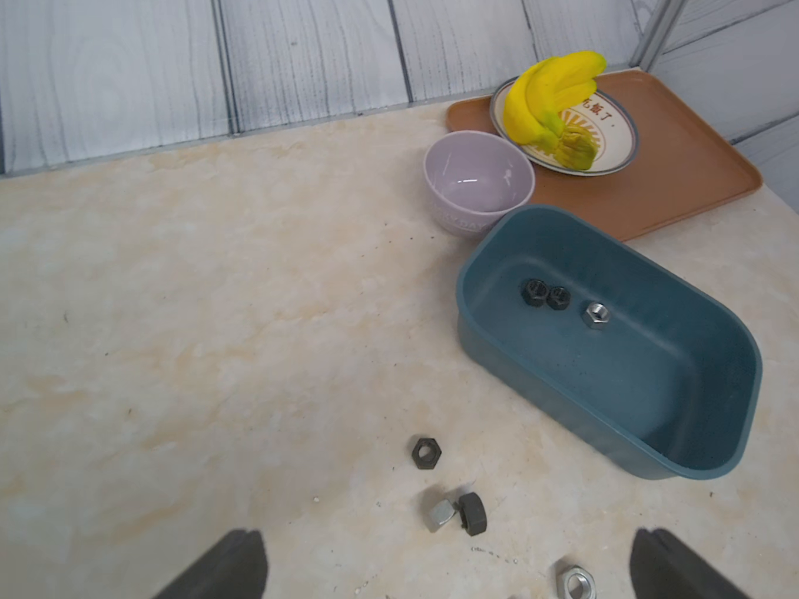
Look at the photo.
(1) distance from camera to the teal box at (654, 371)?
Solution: 37.5 cm
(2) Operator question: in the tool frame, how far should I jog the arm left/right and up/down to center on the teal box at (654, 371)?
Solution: Right 20.7 cm, then down 12.6 cm
